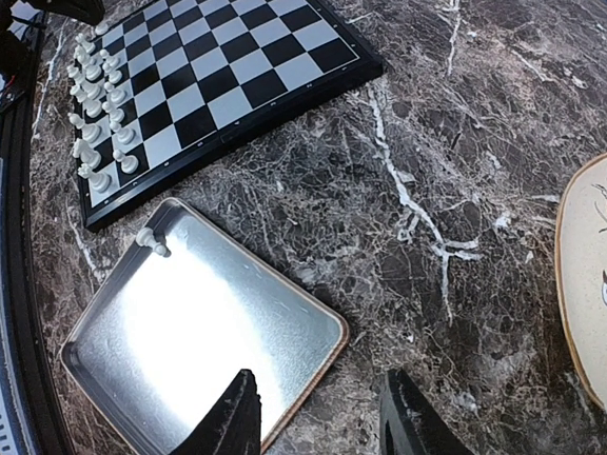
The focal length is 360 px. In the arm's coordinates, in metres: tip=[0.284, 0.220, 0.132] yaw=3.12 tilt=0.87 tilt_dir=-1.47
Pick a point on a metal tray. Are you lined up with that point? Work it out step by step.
Metal tray: pixel (165, 334)
Spot straight below the gripper: (349, 368)
Error right in the image ≈ -0.128 m
Error up in the image ≈ 0.017 m
Image right, in the arm's axes = (cos(yaw), sin(yaw)) = (cos(3.12), sin(3.12)) = (-1.000, 0.022)
Image up, in the arm's axes = (-sin(yaw), cos(yaw)) = (-0.022, -1.000)
Move = error right × image right + error up × image up = -0.128 × (-1.000, 0.022) + 0.017 × (-0.022, -1.000) = (0.128, -0.020) m
Goal = tip + move = (0.284, 0.220) + (0.128, -0.020) = (0.412, 0.200) m
Length of the move = √(0.128² + (-0.020)²) = 0.130 m
Lined up (within 0.02 m)? 0.130 ≥ 0.02, so no
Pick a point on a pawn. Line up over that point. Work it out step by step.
Pawn: pixel (144, 238)
Spot straight below the gripper: (349, 368)
Error right in the image ≈ -0.148 m
Error up in the image ≈ 0.085 m
Image right, in the arm's axes = (cos(yaw), sin(yaw)) = (cos(3.12), sin(3.12)) = (-1.000, 0.022)
Image up, in the arm's axes = (-sin(yaw), cos(yaw)) = (-0.022, -1.000)
Move = error right × image right + error up × image up = -0.148 × (-1.000, 0.022) + 0.085 × (-0.022, -1.000) = (0.146, -0.088) m
Goal = tip + move = (0.284, 0.220) + (0.146, -0.088) = (0.430, 0.132) m
Length of the move = √(0.146² + (-0.088)²) = 0.170 m
Lined up before the move (within 0.02 m)? 0.170 ≥ 0.02, so no
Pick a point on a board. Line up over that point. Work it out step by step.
Board: pixel (240, 50)
Spot straight below the gripper: (349, 368)
Error right in the image ≈ -0.088 m
Error up in the image ≈ 0.259 m
Image right, in the arm's axes = (cos(yaw), sin(yaw)) = (cos(3.12), sin(3.12)) = (-1.000, 0.022)
Image up, in the arm's axes = (-sin(yaw), cos(yaw)) = (-0.022, -1.000)
Move = error right × image right + error up × image up = -0.088 × (-1.000, 0.022) + 0.259 × (-0.022, -1.000) = (0.082, -0.261) m
Goal = tip + move = (0.284, 0.220) + (0.082, -0.261) = (0.366, -0.041) m
Length of the move = √(0.082² + (-0.261)²) = 0.274 m
Lined up before the move (within 0.02 m)? 0.274 ≥ 0.02, so no
